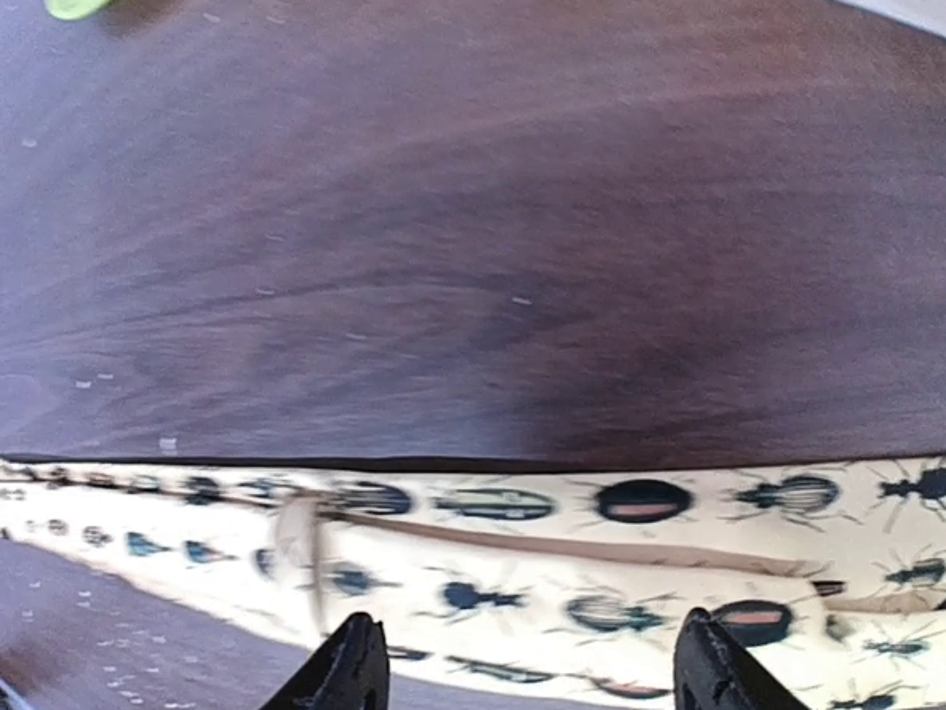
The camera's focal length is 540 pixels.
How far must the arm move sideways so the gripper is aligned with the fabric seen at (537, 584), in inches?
Right by 0.1 inches
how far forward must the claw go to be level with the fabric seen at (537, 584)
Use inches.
1.2 inches
